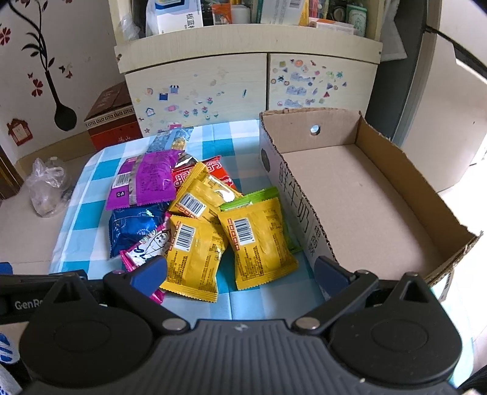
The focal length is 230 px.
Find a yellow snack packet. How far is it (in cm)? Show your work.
Pixel: (254, 229)
Endpoints: (249, 205), (269, 281)
Size in pixels = sqrt((269 - 249)^2 + (281 - 205)^2) = 79 px
Real size: about 8.3 cm
Depth = focal length * real size / size in pixels = 230 * 8.3 / 79 = 24.2 cm
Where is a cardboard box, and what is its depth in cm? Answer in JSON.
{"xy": [359, 206], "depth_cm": 27.7}
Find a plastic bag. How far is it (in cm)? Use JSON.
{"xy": [49, 185], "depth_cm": 58.2}
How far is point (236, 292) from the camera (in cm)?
22.1
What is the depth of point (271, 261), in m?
0.22
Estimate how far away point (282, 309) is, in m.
0.21
